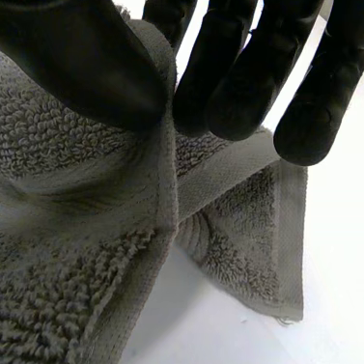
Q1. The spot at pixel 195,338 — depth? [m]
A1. 0.187 m

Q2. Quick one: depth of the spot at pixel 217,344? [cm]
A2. 19.0 cm

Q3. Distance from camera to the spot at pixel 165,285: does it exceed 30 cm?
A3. No

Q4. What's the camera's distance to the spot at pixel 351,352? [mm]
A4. 220 mm

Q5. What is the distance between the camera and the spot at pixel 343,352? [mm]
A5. 217 mm

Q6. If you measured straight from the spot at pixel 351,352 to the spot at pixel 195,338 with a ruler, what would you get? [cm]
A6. 9.9 cm

